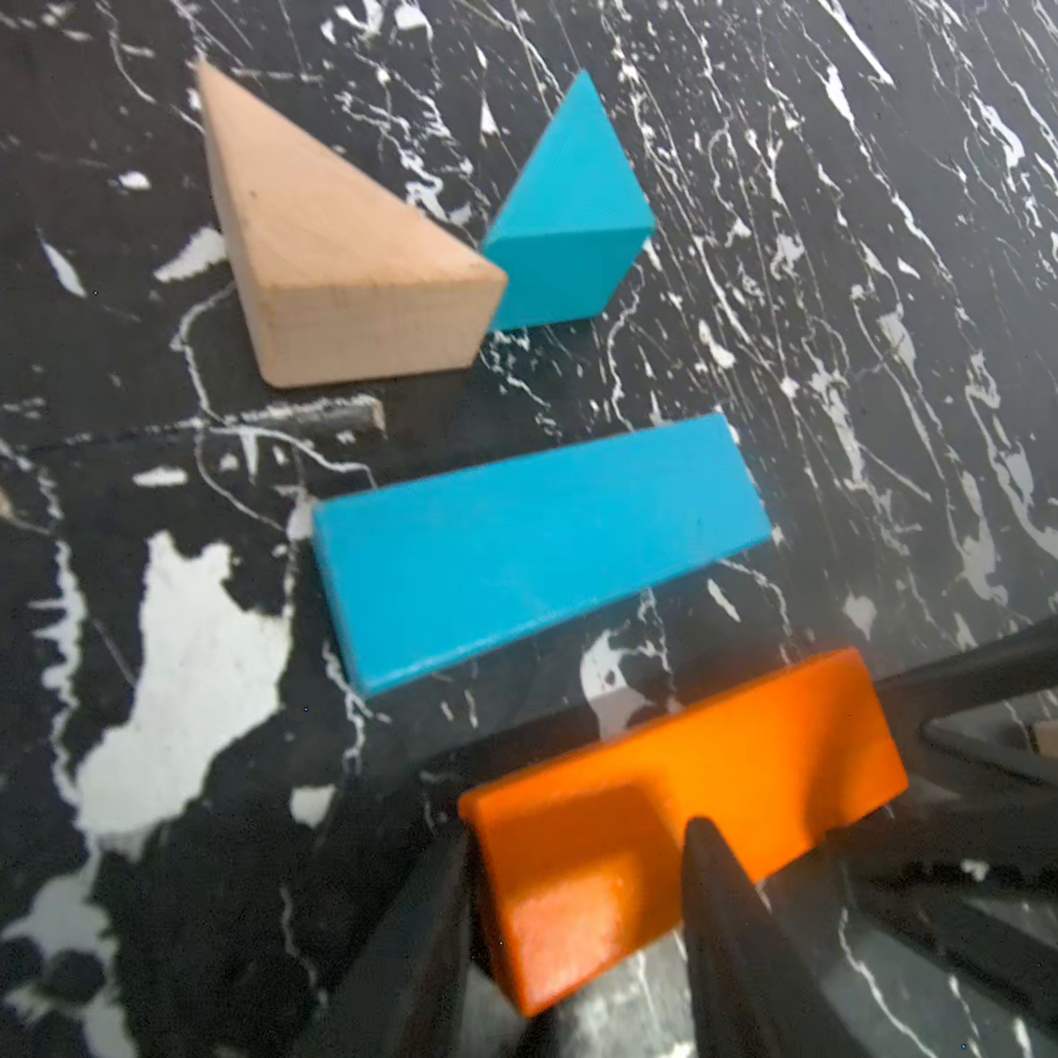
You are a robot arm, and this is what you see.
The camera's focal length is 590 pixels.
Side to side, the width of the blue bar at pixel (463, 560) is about 2.9 cm.
